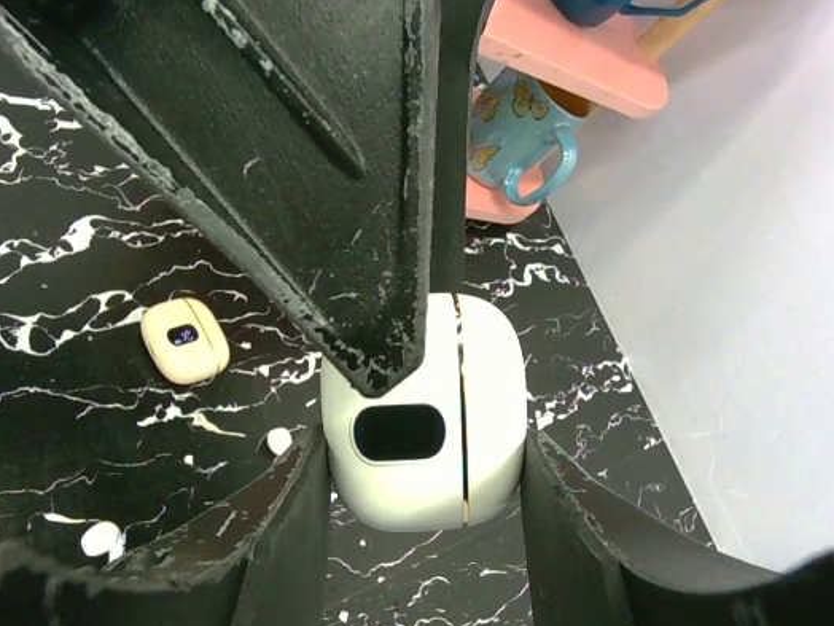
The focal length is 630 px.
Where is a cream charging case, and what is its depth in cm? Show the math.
Pixel: (183, 338)
Edge pixels: (166, 302), (205, 380)
Apparent span = sqrt((205 - 166)^2 + (380 - 302)^2) = 87 px
Actual span: about 5.4 cm
Depth = focal length * actual span / apparent span = 630 * 5.4 / 87 = 39.1 cm
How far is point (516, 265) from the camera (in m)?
0.662
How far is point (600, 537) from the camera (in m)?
0.082
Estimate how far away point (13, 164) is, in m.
0.380
